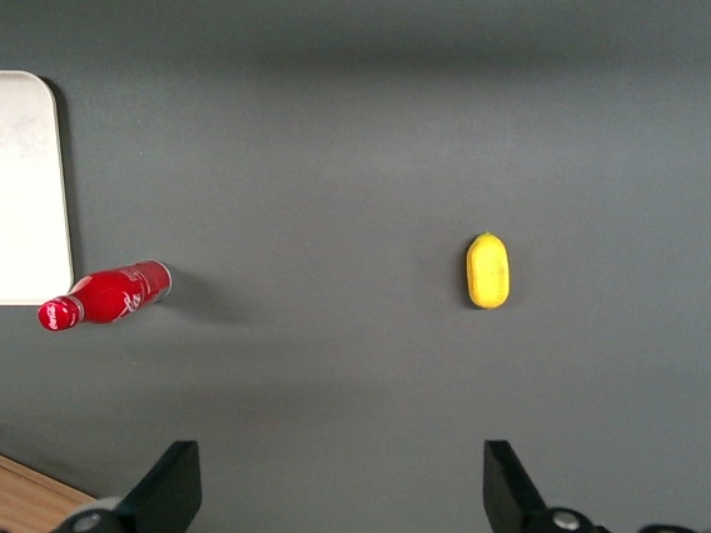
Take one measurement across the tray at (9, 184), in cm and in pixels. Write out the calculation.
True size ≈ 27.1 cm
Opposite edges: (16, 71), (16, 304)
Size in pixels = 304 - 71 = 233 px
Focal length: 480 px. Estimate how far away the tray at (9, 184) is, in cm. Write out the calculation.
Depth = focal length · true size / size in pixels = 480 · 27.1 / 233 = 55.8 cm
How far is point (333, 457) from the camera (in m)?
0.624
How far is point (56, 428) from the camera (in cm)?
61.2
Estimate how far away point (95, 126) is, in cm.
55.4
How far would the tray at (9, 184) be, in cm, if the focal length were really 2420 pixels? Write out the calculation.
Depth = focal length · true size / size in pixels = 2420 · 27.1 / 233 = 281.5 cm
